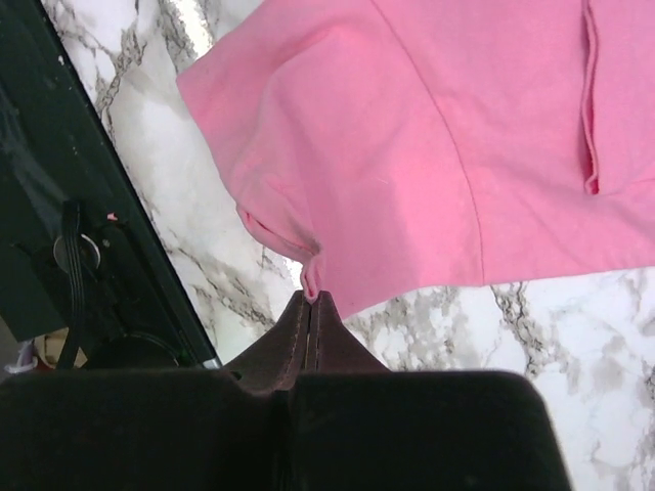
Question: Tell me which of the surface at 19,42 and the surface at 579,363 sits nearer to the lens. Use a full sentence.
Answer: Comparing how far the surface at 19,42 and the surface at 579,363 are from the camera, the nearer is the surface at 19,42.

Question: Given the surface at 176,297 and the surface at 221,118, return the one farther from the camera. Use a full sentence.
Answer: Between the surface at 176,297 and the surface at 221,118, the greater distance from the camera belongs to the surface at 176,297.

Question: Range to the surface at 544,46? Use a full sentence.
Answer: The surface at 544,46 lies at roughly 8 inches from the camera.

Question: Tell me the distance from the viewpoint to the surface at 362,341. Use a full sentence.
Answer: The z-distance from the camera to the surface at 362,341 is 11 inches.

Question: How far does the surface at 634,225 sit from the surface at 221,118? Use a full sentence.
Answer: In the real scene, the surface at 221,118 and the surface at 634,225 are separated by 10 inches, point to point.

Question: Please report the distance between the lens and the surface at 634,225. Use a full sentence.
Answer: Seen from the camera, the surface at 634,225 lies at a depth of 9 inches.

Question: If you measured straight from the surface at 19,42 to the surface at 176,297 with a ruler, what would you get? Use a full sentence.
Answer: Measured point to point, the surface at 19,42 and the surface at 176,297 are 7 inches apart.

